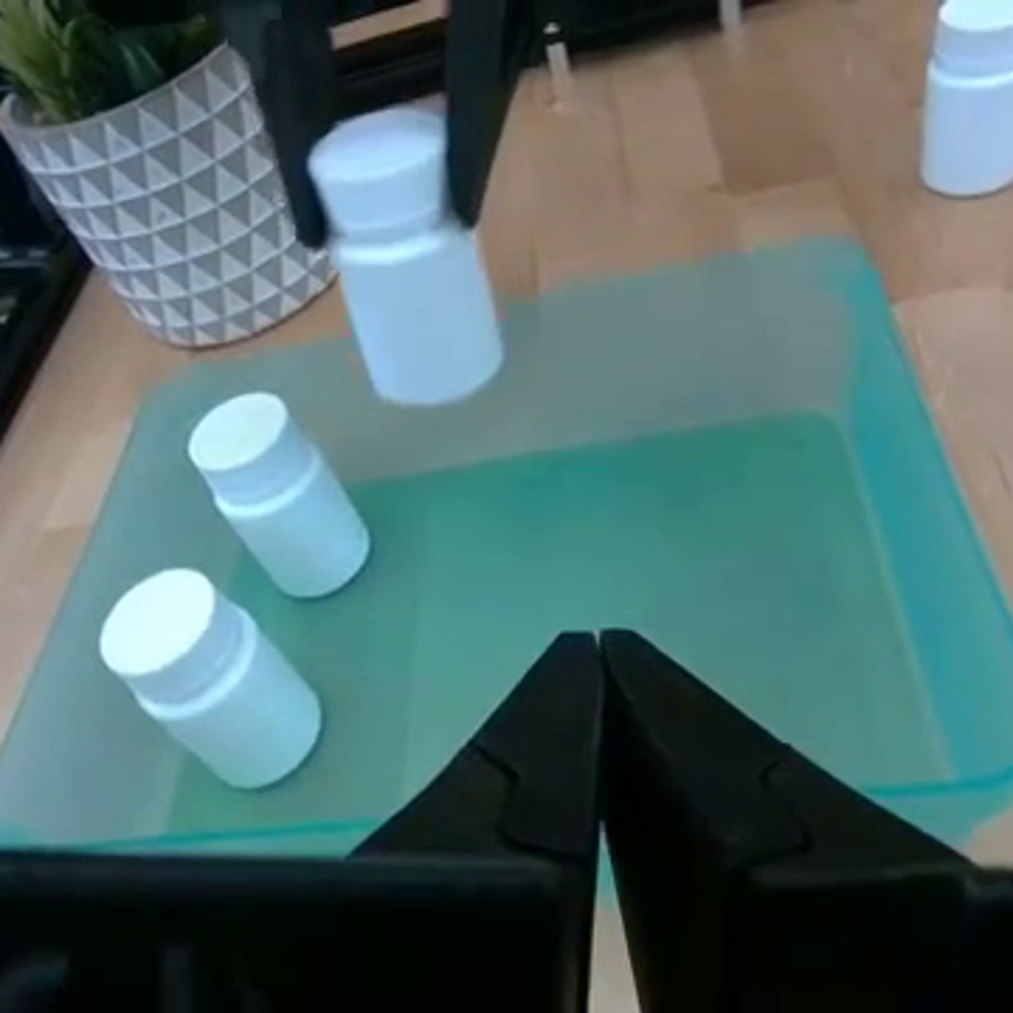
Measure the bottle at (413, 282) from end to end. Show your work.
True size ≈ 7.5 cm
Edge pixels: (369, 116), (446, 401)
Apparent size = √((446 − 369)² + (401 − 116)²) = 295 px
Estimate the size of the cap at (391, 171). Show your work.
True size ≈ 3.2 cm
Edge pixels: (310, 171), (443, 171)
Apparent size = 443 − 310 = 133 px
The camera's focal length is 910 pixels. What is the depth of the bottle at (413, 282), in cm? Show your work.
Distance from the camera = focal length × true size ÷ apparent size = 910 × 7.5 ÷ 295 = 23.1 cm
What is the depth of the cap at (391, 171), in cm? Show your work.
Distance from the camera = focal length × true size ÷ apparent size = 910 × 3.2 ÷ 133 = 21.9 cm
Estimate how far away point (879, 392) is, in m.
0.267
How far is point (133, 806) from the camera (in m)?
0.287
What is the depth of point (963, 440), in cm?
30.5
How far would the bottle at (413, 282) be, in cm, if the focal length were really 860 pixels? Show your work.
Distance from the camera = focal length × true size ÷ apparent size = 860 × 7.5 ÷ 295 = 21.9 cm
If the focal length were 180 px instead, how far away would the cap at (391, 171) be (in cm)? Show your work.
Distance from the camera = focal length × true size ÷ apparent size = 180 × 3.2 ÷ 133 = 4.3 cm
